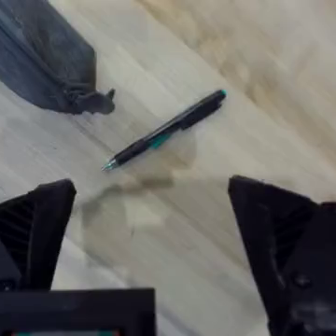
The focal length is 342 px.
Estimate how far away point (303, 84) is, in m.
0.352
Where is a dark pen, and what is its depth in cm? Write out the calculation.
Pixel: (166, 129)
Edges: (107, 169), (226, 93)
Size in pixels = √((226 - 107)² + (169 - 93)²) = 141 px
Real size ≈ 14.1 cm
Distance = focal length × real size / size in pixels = 342 × 14.1 / 141 = 34.2 cm
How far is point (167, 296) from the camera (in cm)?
34.5
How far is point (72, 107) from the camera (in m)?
0.320
